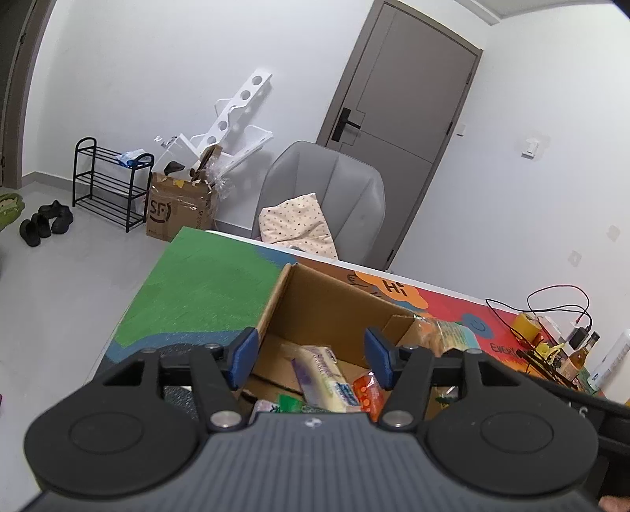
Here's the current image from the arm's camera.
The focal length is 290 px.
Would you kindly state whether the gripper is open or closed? The gripper is open.
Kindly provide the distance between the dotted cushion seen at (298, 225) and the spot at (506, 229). About 1.018 meters apart.
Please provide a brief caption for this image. Gripper before an open box of packets
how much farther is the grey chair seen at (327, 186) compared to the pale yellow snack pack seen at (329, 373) The gap is 0.865 meters.
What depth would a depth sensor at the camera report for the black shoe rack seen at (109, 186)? I'd say 1.775 meters.
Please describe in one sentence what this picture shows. A black gripper with blue fingertips is positioned before an open cardboard box of packaged items on a colourful tabletop, with a grey chair, a door and a shoe rack in the room behind.
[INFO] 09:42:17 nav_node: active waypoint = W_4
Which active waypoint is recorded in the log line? The recorded active waypoint is W_4.
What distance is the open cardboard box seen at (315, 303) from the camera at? The depth is 0.319 meters.
